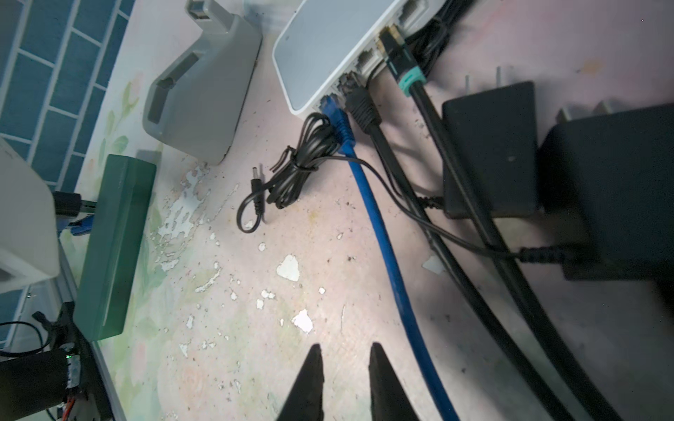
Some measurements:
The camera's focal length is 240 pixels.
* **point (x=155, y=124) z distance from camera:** 18.9 cm
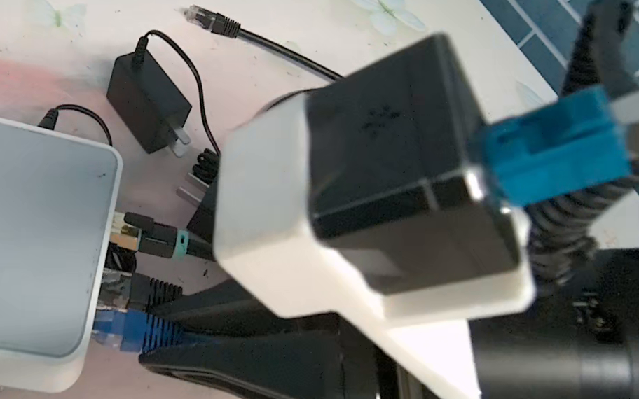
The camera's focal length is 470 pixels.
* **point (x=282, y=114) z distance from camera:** 8.8 cm
